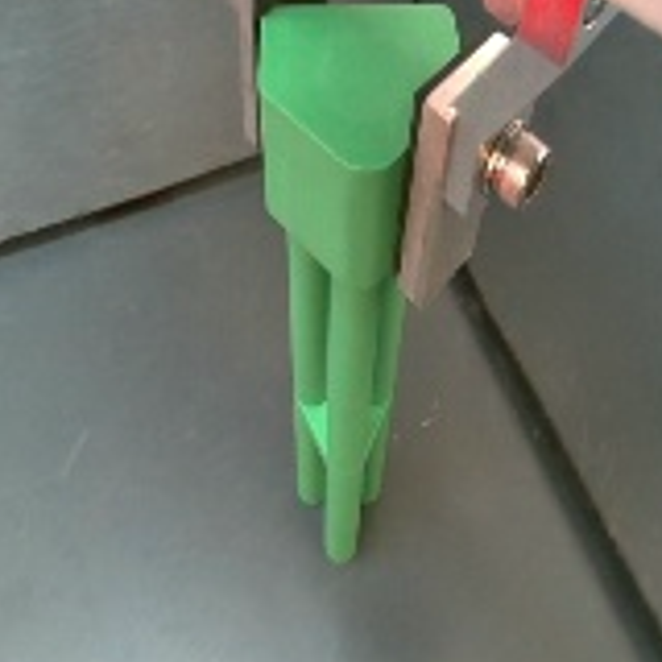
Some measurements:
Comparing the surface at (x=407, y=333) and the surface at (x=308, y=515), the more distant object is the surface at (x=407, y=333).
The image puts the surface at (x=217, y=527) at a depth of 24.2 centimeters.
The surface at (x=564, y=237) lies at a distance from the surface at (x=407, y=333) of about 7.0 centimeters.
